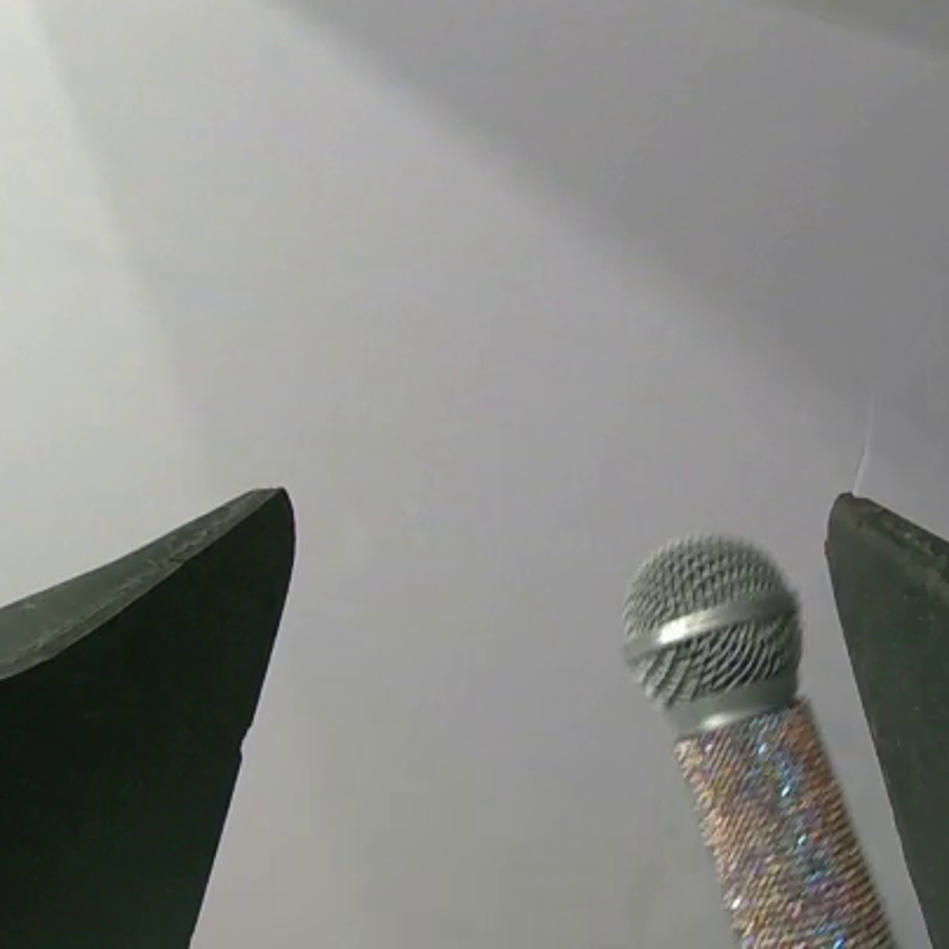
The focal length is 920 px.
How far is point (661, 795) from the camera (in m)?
0.42
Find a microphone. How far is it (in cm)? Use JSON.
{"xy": [748, 764], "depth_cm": 23.0}
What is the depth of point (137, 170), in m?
0.50
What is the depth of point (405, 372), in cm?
47.9
